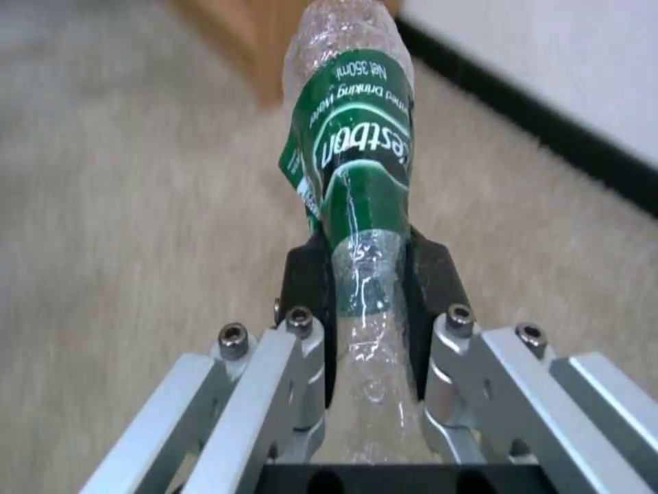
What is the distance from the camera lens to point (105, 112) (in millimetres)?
412

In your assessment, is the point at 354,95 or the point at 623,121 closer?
the point at 354,95

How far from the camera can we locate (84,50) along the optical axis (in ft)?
1.56

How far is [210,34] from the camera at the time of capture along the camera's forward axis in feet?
1.78

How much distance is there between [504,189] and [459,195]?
6.9 cm

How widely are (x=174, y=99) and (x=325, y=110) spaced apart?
0.39m

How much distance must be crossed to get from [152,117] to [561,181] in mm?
547

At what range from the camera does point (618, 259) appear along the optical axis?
390 millimetres

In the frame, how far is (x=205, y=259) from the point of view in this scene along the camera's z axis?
0.32 metres

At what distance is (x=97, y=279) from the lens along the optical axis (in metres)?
0.30

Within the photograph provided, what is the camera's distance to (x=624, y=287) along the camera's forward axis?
368 millimetres

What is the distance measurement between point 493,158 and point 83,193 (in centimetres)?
50.1

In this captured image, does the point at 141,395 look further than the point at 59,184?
No

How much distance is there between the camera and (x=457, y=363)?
0.275ft

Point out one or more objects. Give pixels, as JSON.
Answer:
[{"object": "clear bottle", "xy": [356, 171]}]

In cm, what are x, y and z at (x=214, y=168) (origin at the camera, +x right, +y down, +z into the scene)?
(-13.3, -6.8, 38.7)

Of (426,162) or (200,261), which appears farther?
(426,162)

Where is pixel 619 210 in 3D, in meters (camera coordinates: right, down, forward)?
(0.386, -0.036, 0.438)
